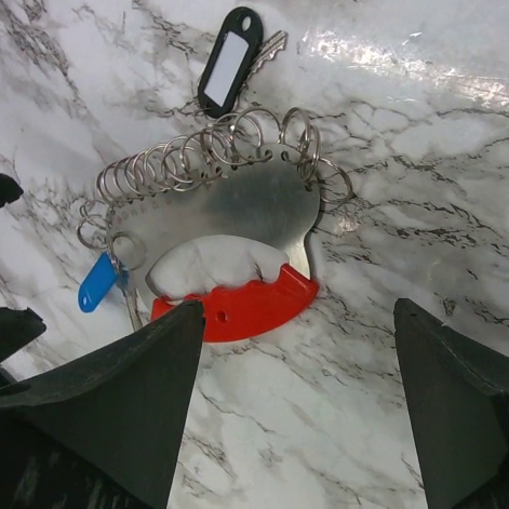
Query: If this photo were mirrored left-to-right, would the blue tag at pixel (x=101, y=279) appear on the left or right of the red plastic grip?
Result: right
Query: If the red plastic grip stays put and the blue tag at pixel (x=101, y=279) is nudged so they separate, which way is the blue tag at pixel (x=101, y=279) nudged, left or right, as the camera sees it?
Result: left
